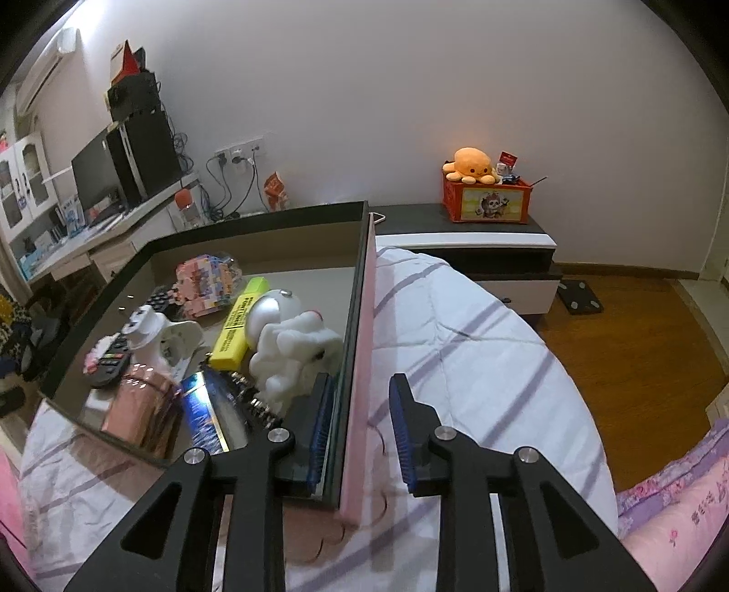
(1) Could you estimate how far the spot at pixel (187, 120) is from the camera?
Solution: The depth at the spot at pixel (187, 120) is 0.870 m.
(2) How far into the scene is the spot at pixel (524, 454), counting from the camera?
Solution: The spot at pixel (524, 454) lies at roughly 0.062 m from the camera.
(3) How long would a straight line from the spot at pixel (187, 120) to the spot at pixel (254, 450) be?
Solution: Straight-line distance, the spot at pixel (187, 120) to the spot at pixel (254, 450): 1.418 m.
